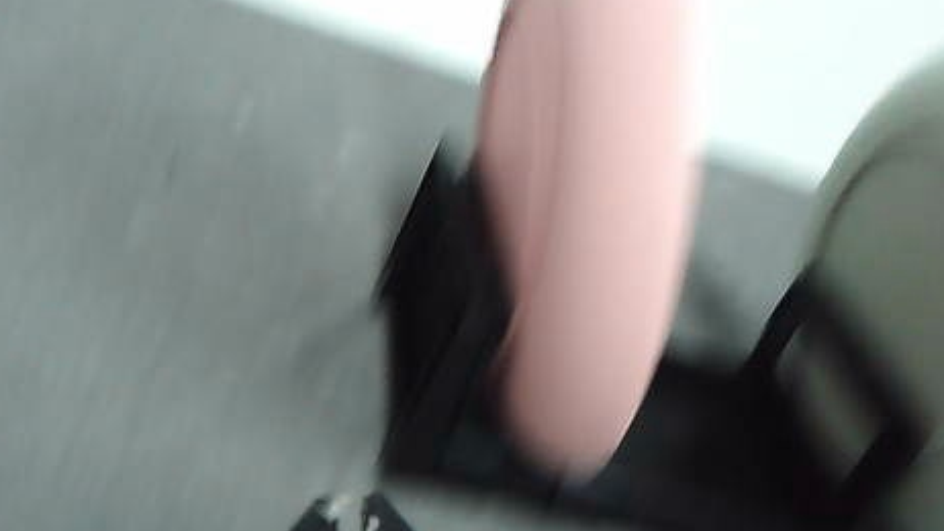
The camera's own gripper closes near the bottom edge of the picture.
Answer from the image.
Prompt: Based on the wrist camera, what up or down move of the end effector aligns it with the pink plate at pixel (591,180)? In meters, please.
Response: 0.013 up

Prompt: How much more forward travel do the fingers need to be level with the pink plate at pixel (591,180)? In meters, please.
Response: 0.146

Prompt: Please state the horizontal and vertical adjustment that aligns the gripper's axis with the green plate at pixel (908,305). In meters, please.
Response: 0.215 right, 0.056 down

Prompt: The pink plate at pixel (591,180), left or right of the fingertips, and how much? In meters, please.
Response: 0.065 right

